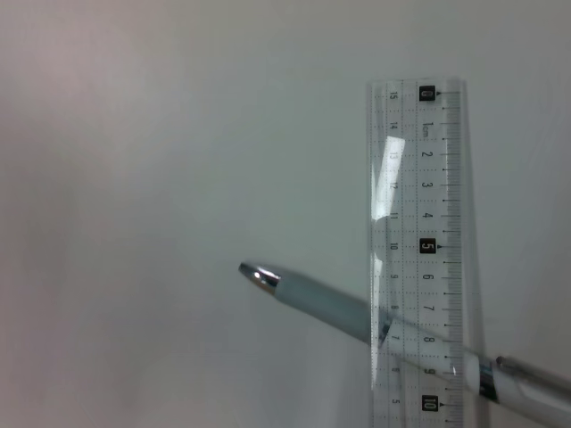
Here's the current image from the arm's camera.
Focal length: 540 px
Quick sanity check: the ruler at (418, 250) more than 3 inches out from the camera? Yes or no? Yes
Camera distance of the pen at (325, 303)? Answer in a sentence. It's roughly 7.6 inches from the lens.
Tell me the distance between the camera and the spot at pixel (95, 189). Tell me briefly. About 8.6 inches.
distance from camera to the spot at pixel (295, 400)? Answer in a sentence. I'd say 8.0 inches.
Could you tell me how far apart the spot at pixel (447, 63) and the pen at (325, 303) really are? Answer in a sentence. I get 3.6 inches.
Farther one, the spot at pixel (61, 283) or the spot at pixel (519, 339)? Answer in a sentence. I think the spot at pixel (61, 283).
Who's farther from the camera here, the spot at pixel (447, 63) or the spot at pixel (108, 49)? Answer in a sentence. The spot at pixel (108, 49) is deeper.
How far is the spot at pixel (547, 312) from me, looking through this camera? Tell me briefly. 7.1 inches from the camera.
